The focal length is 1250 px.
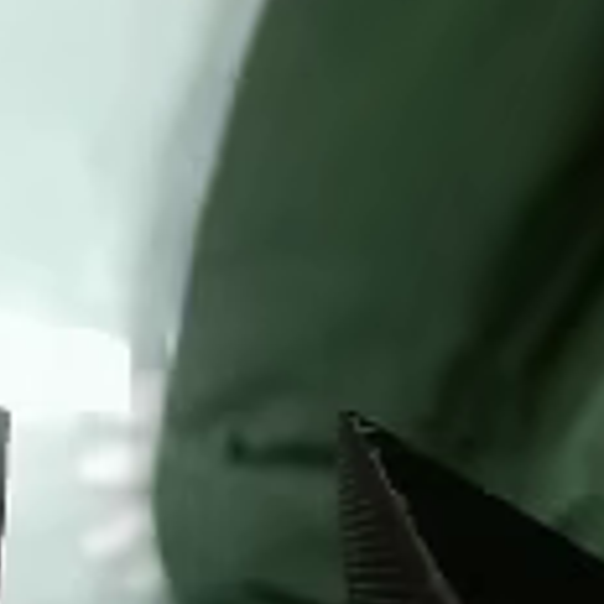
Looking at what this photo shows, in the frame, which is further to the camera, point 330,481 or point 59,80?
point 330,481

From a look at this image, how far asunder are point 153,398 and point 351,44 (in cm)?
9.3

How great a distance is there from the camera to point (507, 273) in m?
0.327

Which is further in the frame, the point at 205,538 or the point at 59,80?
the point at 205,538

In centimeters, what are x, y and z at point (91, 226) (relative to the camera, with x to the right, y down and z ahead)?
(-4.3, -1.5, 25.2)

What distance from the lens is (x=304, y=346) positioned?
301 mm

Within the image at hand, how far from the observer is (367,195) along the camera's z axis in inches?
11.25

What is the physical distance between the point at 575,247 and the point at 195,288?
110 millimetres

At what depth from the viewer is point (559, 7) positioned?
11.16 inches

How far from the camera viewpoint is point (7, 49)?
219 millimetres

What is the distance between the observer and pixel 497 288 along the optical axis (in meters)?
0.328

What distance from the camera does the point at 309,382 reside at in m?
0.308

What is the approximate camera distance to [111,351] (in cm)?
27.4

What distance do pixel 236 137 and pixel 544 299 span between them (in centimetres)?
11.5

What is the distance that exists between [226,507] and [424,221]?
3.42 inches

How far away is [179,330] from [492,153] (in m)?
0.085

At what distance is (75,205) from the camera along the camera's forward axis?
24.7 cm

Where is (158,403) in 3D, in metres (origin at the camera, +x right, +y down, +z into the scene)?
(-0.033, 0.024, 0.292)

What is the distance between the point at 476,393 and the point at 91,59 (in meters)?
0.161

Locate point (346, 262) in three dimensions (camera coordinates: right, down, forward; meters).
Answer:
(0.010, -0.009, 0.295)
